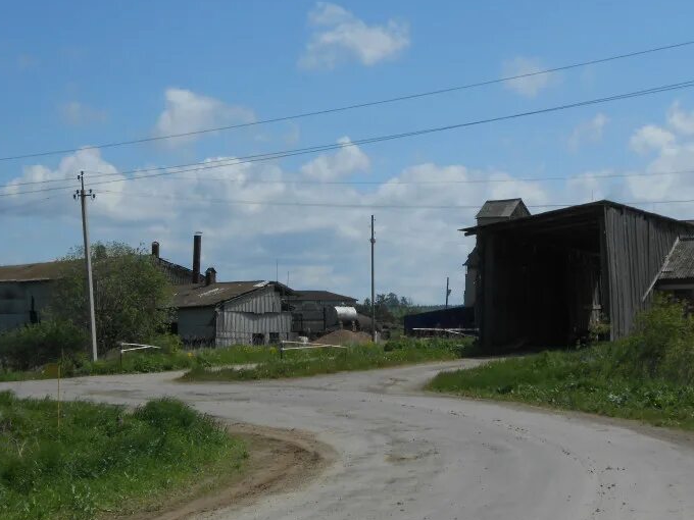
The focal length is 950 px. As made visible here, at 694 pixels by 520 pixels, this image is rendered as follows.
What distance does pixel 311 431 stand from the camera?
2037 cm

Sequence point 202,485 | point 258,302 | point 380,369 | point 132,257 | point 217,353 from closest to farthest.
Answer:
point 202,485 → point 380,369 → point 217,353 → point 132,257 → point 258,302

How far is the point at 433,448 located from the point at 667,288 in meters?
29.6

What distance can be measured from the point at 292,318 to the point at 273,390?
40079 mm

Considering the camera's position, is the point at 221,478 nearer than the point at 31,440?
Yes

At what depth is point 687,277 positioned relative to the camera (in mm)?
42662

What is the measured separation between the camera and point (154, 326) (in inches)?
2148

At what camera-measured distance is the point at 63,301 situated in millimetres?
54482

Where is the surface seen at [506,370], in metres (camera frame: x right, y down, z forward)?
(4.87, 3.37, 29.07)

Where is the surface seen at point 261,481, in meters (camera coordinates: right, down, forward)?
(-1.26, 3.28, 14.10)

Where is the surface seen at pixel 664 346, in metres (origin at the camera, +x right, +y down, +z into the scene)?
(8.41, 2.28, 25.27)

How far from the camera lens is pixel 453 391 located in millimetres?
28829

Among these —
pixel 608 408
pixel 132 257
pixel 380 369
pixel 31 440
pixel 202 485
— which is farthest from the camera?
pixel 132 257

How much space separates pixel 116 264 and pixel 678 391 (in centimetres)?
3798

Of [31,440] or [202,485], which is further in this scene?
[31,440]

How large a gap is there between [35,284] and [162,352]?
27.0 m

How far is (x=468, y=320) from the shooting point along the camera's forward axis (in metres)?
63.1

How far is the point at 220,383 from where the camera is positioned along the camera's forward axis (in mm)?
34304

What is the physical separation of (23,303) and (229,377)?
40090mm

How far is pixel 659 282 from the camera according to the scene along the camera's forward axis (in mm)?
43344

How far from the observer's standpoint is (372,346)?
1671 inches

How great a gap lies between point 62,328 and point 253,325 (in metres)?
20.1

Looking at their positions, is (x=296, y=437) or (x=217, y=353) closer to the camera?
(x=296, y=437)
